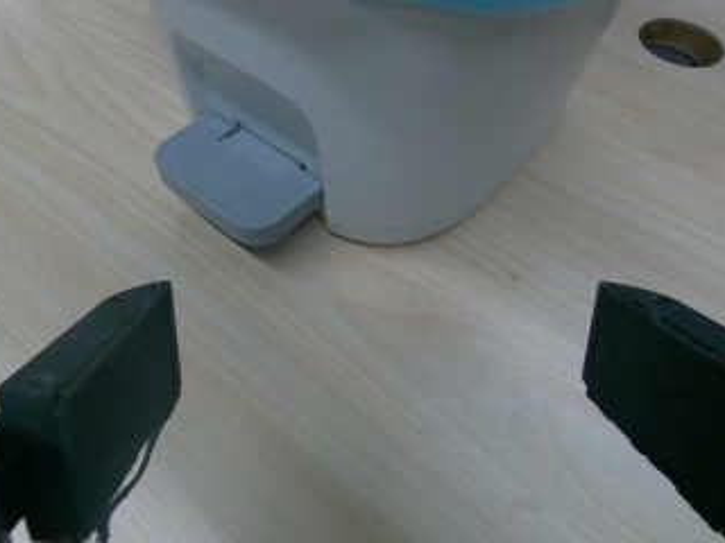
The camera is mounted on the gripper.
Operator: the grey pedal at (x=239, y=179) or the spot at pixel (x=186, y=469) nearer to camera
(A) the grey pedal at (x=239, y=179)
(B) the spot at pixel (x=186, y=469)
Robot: (B) the spot at pixel (x=186, y=469)
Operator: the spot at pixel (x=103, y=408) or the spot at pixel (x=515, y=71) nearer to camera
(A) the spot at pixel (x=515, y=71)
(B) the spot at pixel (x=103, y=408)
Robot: (B) the spot at pixel (x=103, y=408)
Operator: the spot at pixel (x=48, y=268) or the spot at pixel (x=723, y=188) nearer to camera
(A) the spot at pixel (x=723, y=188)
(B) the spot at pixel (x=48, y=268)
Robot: (B) the spot at pixel (x=48, y=268)
